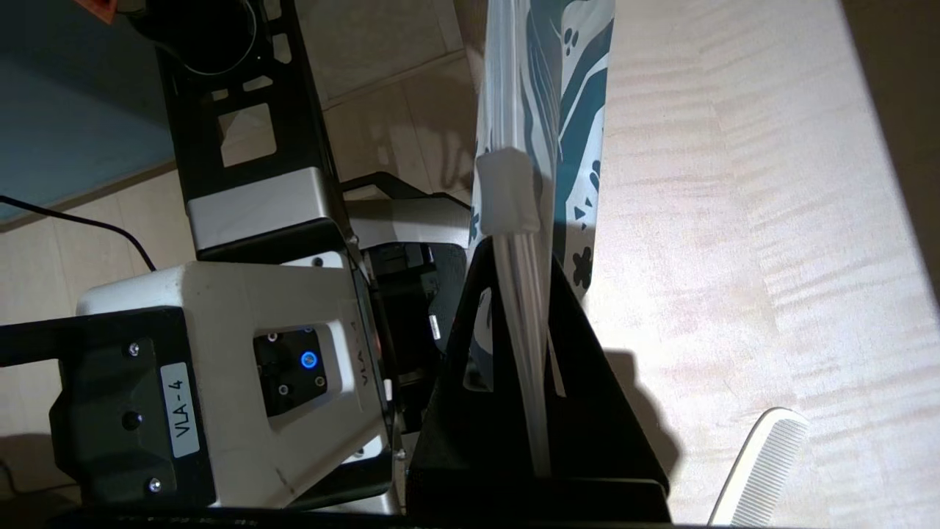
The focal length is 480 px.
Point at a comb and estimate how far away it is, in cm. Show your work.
Location: (760, 463)
Opposite edges: (735, 461), (784, 484)
Size in the image = sqrt((784 - 735)^2 + (484 - 461)^2) = 54 px
True size: about 2.8 cm
Depth = focal length * true size / size in the image = 480 * 2.8 / 54 = 24.9 cm
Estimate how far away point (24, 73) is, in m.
0.803
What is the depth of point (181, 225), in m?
1.204
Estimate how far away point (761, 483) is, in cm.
25.4
